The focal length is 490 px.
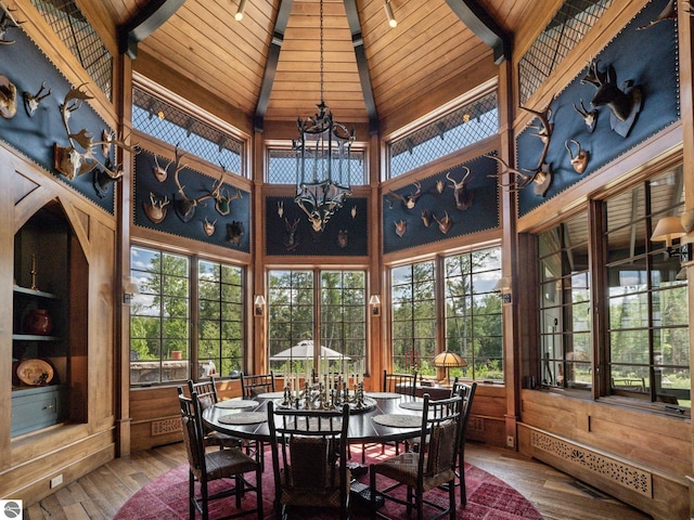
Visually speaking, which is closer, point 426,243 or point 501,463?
point 501,463

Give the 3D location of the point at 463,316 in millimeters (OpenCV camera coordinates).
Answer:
(1515, 740, 6398)

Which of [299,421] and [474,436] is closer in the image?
[299,421]

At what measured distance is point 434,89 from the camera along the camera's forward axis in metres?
6.91

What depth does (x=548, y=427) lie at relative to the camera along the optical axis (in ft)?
16.2

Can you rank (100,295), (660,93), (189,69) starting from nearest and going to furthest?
(660,93) < (100,295) < (189,69)

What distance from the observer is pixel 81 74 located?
484 centimetres

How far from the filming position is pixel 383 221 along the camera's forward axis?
7496mm

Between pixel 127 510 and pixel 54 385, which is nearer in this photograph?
pixel 127 510

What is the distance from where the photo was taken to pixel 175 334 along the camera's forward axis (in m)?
6.34

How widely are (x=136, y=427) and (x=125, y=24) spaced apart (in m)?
4.62

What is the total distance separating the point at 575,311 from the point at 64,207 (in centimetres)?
492

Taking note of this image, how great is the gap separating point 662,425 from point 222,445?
3.47m

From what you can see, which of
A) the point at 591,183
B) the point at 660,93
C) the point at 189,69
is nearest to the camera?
the point at 660,93

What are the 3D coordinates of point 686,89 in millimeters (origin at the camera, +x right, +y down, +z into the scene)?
(2156, -1083, 3121)

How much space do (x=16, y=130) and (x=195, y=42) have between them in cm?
325

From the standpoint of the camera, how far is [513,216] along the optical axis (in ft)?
18.7

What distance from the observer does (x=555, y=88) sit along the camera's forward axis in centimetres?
484

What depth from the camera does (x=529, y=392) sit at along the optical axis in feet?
17.4

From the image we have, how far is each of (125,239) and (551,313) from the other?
4804 mm

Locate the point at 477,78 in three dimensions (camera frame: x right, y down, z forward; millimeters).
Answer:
(1673, -2325, 6301)

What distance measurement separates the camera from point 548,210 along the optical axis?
16.4ft

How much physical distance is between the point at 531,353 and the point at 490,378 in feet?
2.18
